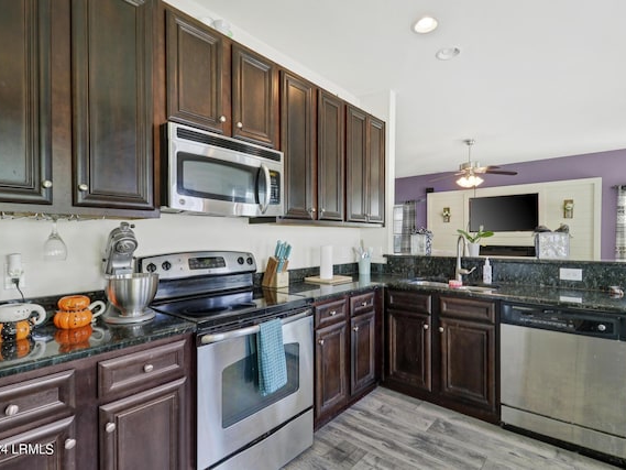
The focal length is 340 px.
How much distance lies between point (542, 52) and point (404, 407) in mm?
3013

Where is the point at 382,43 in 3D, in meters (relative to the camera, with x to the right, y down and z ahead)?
(0.54, -1.48, 2.59)

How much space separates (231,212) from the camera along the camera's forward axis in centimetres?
191

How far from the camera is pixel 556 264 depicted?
8.09ft

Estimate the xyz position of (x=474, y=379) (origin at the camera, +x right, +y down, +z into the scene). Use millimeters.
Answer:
(1126, 1002, 2316)

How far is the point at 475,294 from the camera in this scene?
2288 millimetres

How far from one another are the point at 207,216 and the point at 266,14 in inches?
56.1

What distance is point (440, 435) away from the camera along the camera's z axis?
2.17 m

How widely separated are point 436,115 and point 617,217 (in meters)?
4.22

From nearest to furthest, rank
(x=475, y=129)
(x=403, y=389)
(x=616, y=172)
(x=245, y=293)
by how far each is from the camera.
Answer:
(x=245, y=293), (x=403, y=389), (x=475, y=129), (x=616, y=172)

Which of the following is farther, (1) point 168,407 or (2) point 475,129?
(2) point 475,129

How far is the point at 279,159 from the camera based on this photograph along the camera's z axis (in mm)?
2189

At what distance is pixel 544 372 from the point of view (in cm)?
205

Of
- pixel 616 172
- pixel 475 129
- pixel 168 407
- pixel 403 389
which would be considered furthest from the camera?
pixel 616 172

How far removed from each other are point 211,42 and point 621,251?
7.13m

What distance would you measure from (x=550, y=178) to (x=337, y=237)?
217 inches

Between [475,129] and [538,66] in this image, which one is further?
[475,129]

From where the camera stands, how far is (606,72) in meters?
2.99

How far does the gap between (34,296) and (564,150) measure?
24.2ft

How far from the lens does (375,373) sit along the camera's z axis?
8.91 feet

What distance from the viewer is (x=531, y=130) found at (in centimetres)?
474

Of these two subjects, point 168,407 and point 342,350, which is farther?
point 342,350

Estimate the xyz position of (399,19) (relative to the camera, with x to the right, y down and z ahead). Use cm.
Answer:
(60, -147, 229)
